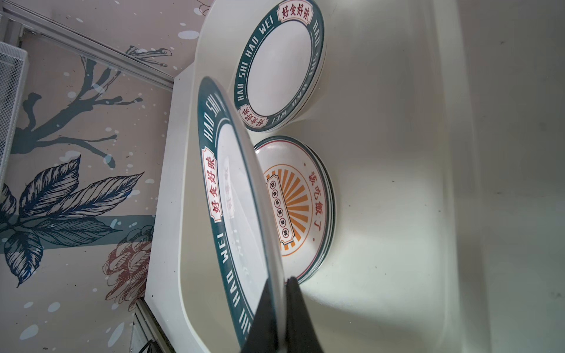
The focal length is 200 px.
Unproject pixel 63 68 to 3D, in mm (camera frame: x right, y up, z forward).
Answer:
(-609, 275, 553)

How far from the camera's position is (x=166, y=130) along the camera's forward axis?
2.445ft

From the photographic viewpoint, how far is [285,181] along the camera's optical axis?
0.865 ft

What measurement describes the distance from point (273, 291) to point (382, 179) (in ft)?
0.55

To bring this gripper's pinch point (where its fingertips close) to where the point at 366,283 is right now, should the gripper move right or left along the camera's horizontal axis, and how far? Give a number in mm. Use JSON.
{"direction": "right", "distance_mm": 85}

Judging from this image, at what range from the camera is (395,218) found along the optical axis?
186mm

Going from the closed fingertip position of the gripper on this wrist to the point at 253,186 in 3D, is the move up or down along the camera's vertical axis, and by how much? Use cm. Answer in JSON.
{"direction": "up", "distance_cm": 4.6}

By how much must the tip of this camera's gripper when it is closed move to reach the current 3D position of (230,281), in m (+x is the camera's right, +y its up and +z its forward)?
(-0.049, -0.048, 0.098)

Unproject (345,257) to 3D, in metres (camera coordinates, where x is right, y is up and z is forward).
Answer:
(0.069, -0.085, 0.213)

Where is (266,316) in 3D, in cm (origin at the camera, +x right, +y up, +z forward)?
(-0.5, -4.7, 6.9)

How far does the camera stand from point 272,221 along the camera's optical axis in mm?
73

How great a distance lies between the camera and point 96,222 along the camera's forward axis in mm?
611

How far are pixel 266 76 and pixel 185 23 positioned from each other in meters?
0.33

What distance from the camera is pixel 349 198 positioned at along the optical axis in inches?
8.61

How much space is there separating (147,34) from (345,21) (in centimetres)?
55.3

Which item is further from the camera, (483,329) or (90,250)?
(90,250)

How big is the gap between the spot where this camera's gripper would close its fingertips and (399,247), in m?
0.14

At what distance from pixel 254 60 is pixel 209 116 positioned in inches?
9.26

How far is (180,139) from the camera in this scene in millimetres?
589

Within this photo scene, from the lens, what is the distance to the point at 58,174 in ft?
1.81

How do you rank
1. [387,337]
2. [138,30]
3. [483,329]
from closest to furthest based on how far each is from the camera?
[483,329]
[387,337]
[138,30]

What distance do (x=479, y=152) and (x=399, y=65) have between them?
103mm

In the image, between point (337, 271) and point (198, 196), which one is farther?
point (198, 196)

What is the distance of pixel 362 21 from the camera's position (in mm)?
229

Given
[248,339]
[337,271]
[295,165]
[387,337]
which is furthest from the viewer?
[295,165]

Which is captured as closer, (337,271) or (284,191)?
(337,271)

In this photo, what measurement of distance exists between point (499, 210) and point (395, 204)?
6.7 centimetres
